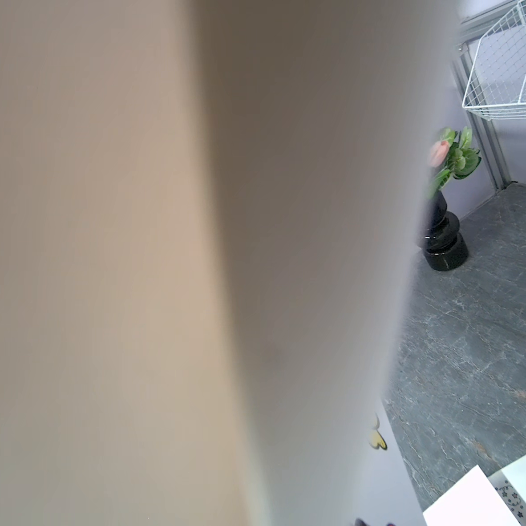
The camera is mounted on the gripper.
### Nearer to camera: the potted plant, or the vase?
the potted plant

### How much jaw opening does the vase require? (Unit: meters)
roughly 0.076 m

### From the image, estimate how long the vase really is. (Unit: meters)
roughly 0.162 m

